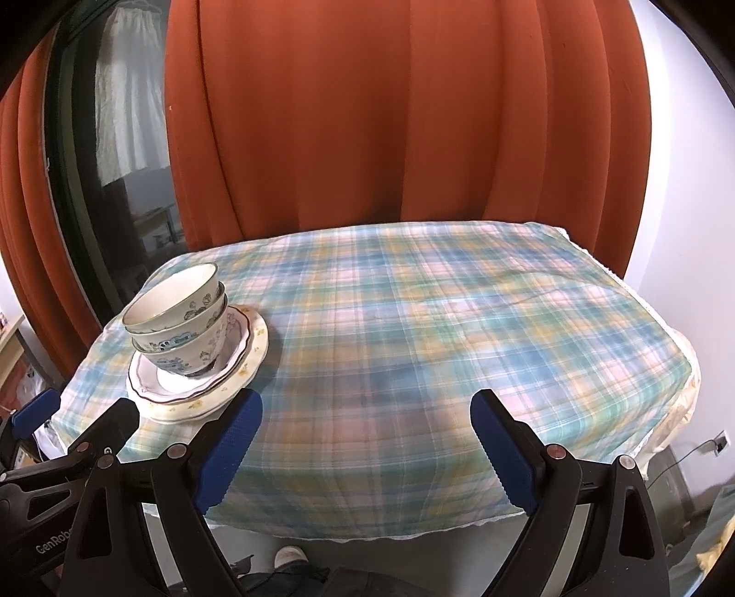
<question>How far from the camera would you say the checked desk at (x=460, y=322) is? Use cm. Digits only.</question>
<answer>39.1</answer>
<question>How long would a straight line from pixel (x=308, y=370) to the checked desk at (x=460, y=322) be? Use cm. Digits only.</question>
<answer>22.0</answer>
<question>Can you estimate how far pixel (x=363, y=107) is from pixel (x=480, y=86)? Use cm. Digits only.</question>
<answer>29.5</answer>
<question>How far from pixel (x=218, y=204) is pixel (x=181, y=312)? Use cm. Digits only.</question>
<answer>53.2</answer>
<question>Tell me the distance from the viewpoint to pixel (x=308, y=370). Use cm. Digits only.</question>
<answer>33.2</answer>
